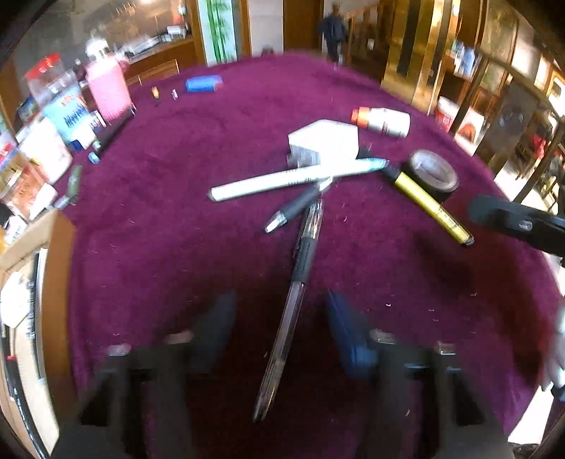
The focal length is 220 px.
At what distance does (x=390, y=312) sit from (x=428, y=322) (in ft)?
0.108

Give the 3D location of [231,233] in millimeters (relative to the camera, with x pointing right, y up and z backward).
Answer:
(-37, -3, -159)

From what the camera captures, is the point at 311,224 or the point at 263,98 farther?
the point at 263,98

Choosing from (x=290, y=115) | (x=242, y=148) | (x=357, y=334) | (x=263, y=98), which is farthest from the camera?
(x=263, y=98)

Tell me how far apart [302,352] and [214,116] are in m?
0.299

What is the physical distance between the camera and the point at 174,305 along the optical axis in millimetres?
127

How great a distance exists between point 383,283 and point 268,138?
0.189m

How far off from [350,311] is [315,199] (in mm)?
95

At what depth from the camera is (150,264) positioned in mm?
144

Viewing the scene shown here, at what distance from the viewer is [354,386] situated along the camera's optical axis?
9.8 centimetres

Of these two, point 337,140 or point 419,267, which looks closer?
point 419,267

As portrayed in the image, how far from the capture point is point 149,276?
0.139 meters

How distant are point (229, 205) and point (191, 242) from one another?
4.4cm

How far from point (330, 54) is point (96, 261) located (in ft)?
11.799

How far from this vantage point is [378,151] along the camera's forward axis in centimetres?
21.9

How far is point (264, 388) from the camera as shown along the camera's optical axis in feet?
0.324

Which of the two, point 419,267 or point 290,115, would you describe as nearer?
point 419,267

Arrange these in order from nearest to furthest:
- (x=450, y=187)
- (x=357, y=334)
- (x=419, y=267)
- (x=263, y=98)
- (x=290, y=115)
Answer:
1. (x=357, y=334)
2. (x=419, y=267)
3. (x=450, y=187)
4. (x=290, y=115)
5. (x=263, y=98)

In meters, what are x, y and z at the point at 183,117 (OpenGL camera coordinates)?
(-0.149, 0.172, -0.278)

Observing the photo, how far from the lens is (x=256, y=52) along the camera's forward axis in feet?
10.643

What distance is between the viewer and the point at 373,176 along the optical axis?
0.193m

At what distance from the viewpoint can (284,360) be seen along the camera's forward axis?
0.353 ft

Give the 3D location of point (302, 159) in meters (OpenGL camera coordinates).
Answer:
(0.018, 0.061, -0.184)
